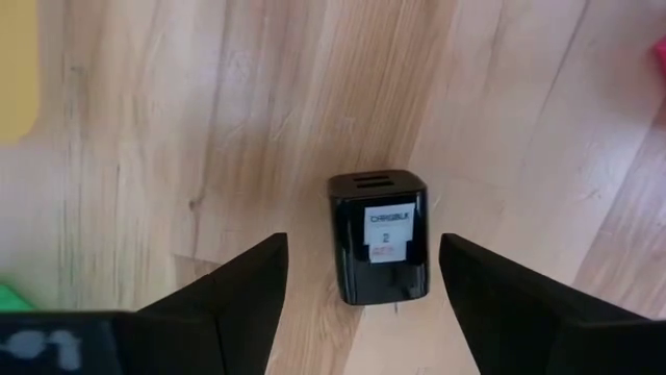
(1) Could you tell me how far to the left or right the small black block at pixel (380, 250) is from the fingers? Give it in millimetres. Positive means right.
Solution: +4
